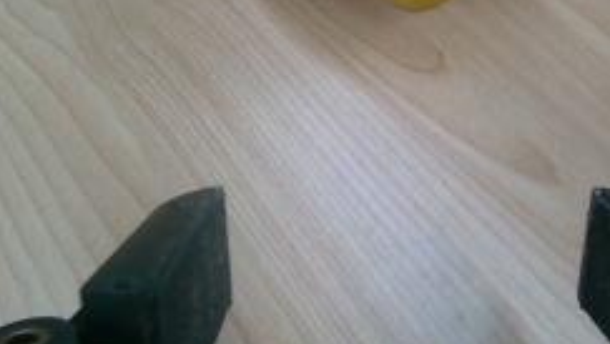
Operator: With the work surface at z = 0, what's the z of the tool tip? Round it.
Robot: 4 cm
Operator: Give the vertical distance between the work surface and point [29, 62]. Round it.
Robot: 0 cm
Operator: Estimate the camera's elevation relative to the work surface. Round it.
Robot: 14 cm
